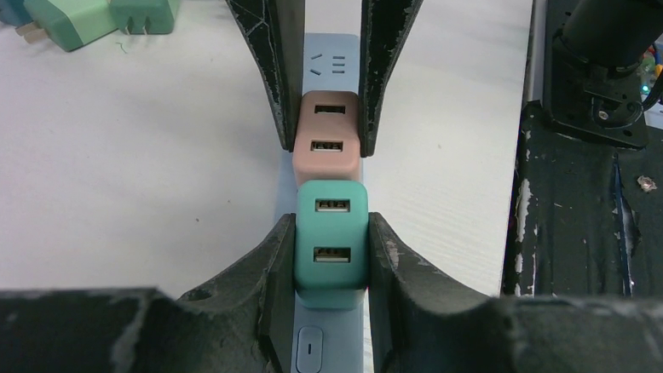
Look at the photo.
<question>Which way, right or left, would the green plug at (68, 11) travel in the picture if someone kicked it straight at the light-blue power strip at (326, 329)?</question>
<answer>Right</answer>
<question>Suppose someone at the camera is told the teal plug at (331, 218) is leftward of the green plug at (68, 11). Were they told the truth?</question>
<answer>No</answer>
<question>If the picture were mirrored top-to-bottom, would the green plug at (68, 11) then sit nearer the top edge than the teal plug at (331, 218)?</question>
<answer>No</answer>
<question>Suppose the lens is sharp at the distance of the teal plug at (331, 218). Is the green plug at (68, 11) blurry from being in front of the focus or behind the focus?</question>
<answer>Behind the focus</answer>
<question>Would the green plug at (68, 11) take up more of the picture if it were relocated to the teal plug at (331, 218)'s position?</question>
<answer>Yes</answer>
